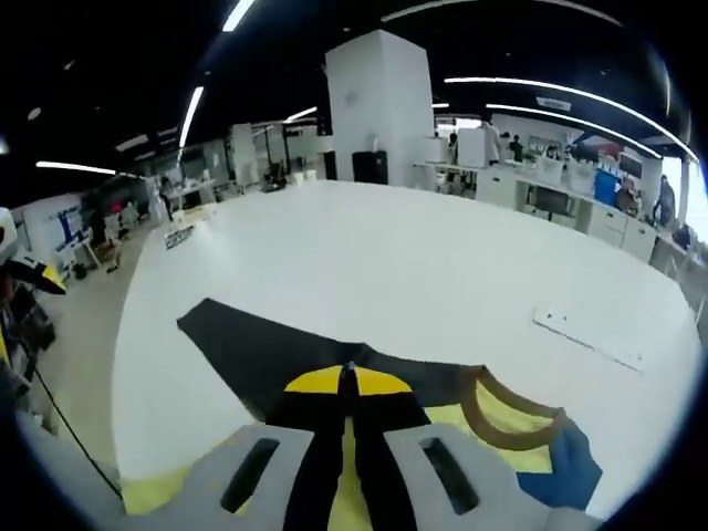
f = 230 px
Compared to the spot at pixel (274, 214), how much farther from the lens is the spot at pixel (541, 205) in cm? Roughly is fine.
approx. 119 cm
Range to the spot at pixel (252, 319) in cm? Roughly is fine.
approx. 34 cm
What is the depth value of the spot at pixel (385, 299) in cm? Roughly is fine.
approx. 36 cm
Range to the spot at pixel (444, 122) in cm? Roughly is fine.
approx. 493 cm
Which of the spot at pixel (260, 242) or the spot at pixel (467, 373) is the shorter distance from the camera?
the spot at pixel (467, 373)
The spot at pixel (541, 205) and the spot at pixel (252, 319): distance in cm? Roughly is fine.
approx. 312 cm
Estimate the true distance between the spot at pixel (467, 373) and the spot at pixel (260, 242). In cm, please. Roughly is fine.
approx. 58 cm
